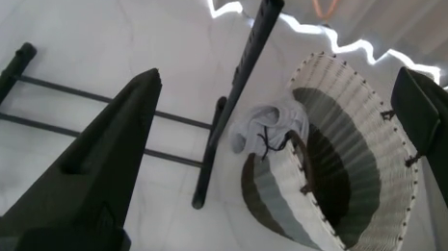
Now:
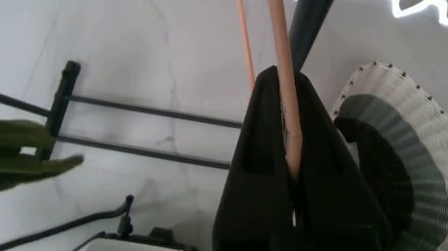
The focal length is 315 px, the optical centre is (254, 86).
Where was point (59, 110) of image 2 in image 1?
[3, 87]
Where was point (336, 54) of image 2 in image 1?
[284, 75]
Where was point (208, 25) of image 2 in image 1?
[173, 36]
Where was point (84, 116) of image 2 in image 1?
[29, 98]
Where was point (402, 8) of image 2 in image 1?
[339, 45]
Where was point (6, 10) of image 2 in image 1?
out of view
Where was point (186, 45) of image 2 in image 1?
[149, 49]
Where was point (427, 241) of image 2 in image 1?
[363, 218]
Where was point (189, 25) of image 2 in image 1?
[154, 33]
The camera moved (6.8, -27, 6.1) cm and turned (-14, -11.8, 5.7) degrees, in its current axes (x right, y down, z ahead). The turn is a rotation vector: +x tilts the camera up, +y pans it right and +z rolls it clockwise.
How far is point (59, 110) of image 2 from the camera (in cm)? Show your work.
Match in image 1: (3, 87)
Lens distortion: small
Without the rotation = (3, 87) rotated by (14, 11.8, -5.7) degrees = (89, 33)
Shift in y = 33 − 110 = -77 px
Pixels from centre = 33 − 86 = -53 px
Depth = (focal length × move down − pixels from centre × move ahead) ÷ shift = (315 × (-27) − (-53) × 6.1) ÷ (-77) = (-8505 − (-323.3)) ÷ (-77) = -8181.7 ÷ (-77) = 106.3 cm
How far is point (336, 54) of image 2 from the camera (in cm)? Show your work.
Match in image 1: (284, 75)
Lens distortion: small
Without the rotation = (284, 75) rotated by (14, 11.8, -5.7) degrees = (349, -13)
Shift in y = -13 − 54 = -67 px
Pixels from centre = -13 − 86 = -99 px
Depth = (focal length × move down − pixels from centre × move ahead) ÷ shift = (315 × (-27) − (-99) × 6.1) ÷ (-67) = (-8505 − (-603.9)) ÷ (-67) = -7901.1 ÷ (-67) = 117.9 cm
